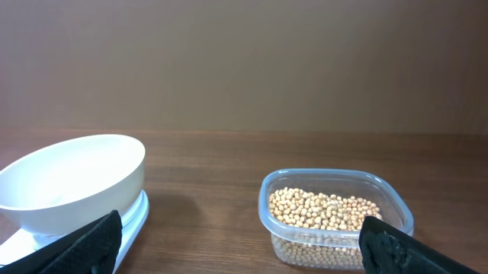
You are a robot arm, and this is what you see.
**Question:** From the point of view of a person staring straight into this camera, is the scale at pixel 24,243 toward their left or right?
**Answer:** right

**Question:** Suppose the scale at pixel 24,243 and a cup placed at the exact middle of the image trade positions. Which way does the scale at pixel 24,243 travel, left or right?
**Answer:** right

